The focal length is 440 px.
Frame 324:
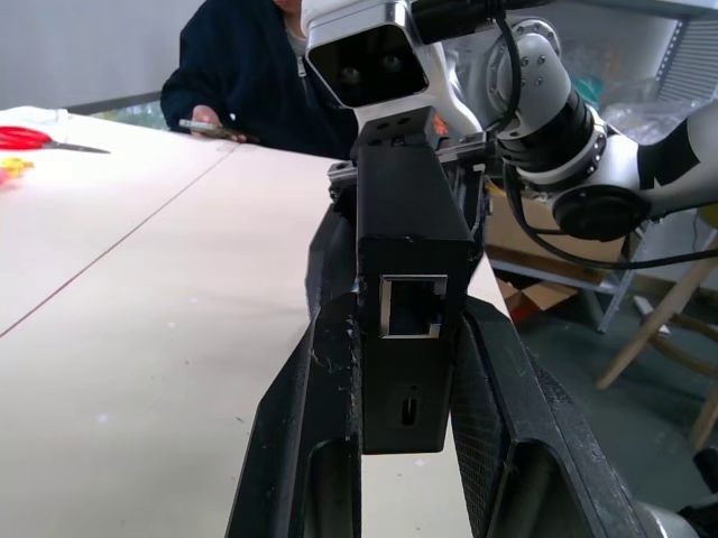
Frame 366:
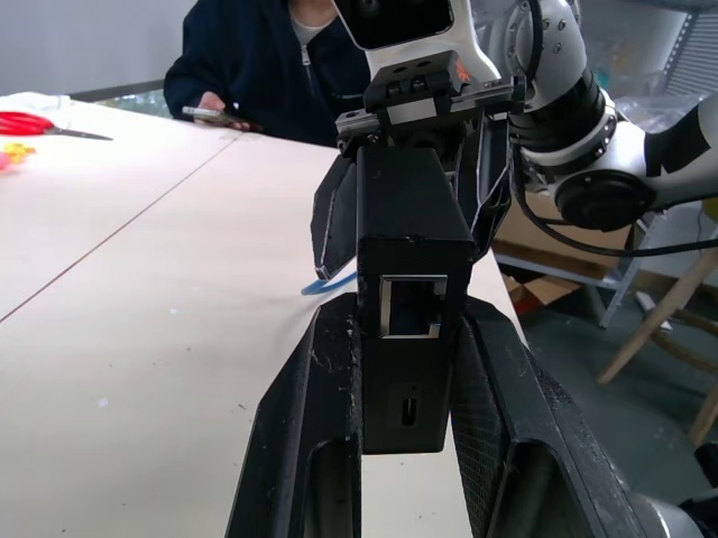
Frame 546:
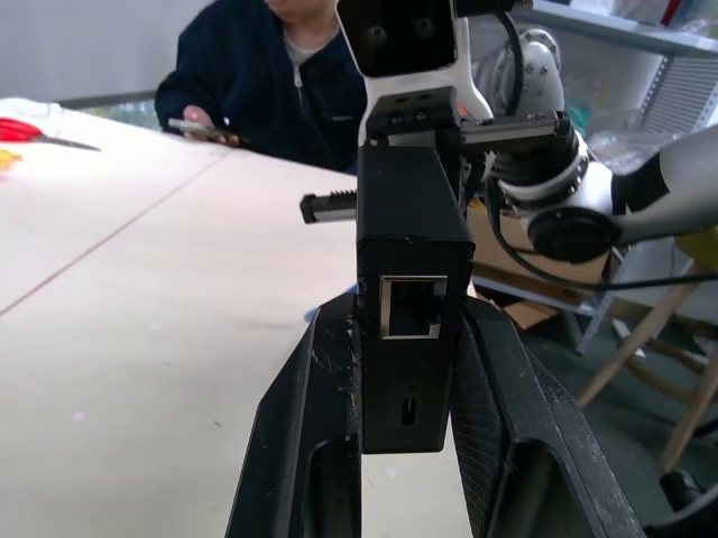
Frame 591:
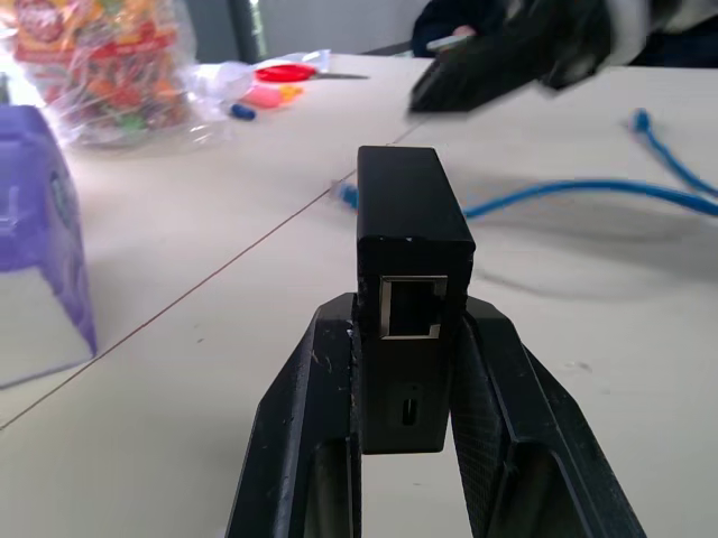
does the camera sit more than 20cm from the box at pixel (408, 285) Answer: No
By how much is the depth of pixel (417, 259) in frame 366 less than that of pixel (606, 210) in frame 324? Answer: 23.1cm
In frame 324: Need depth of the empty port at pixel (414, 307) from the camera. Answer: 8.4cm
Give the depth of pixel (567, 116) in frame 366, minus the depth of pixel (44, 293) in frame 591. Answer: 11.7cm
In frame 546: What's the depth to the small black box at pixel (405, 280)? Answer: 8.0cm
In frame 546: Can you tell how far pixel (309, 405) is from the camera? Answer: 6.3cm
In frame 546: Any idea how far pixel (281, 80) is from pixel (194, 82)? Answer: 18.4cm
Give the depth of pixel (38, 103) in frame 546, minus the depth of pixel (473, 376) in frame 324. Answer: 67.2cm
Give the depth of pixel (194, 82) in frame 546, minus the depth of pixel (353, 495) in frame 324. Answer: 85.5cm
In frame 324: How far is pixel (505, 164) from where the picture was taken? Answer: 32.1cm
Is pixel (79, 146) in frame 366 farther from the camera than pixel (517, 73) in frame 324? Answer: Yes
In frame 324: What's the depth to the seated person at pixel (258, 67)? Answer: 89.0cm
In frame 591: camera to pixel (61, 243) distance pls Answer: 17.9cm
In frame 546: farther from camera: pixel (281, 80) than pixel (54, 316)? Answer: Yes
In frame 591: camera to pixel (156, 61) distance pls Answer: 37.8cm
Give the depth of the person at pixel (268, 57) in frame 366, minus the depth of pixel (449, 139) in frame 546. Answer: 71.4cm
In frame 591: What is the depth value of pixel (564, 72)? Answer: 20.3cm
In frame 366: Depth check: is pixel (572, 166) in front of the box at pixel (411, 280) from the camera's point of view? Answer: No
